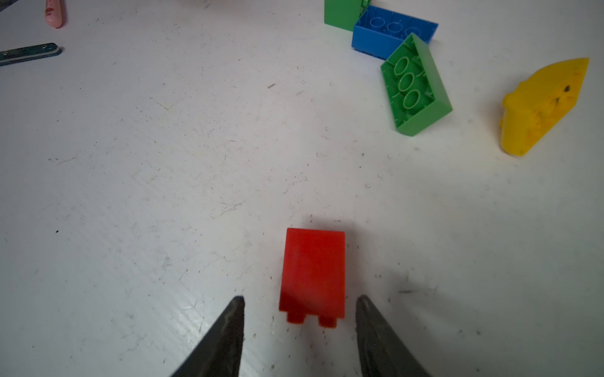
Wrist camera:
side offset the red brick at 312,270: Right: 0.5cm
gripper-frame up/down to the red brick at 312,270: Up: 0.5cm
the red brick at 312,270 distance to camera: 10.6cm
